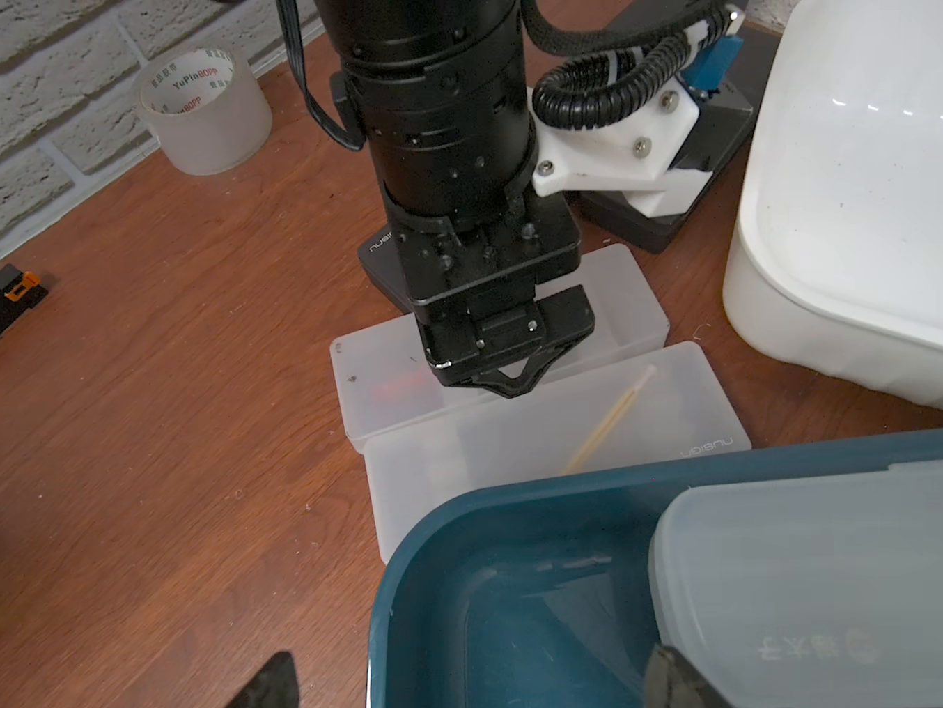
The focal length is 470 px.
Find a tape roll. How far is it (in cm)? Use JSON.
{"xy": [204, 109], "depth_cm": 37.0}
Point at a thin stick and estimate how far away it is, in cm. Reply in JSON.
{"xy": [632, 393], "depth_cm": 26.2}
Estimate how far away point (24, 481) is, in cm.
30.4
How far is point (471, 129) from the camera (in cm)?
15.4
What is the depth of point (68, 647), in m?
0.261
